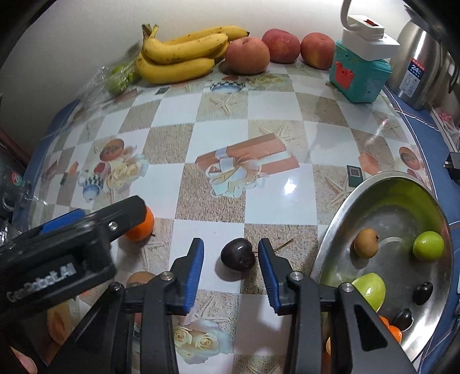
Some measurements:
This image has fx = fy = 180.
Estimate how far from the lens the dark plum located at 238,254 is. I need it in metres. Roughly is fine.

about 0.13 m

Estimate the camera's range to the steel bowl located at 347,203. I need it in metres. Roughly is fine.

about 0.12 m

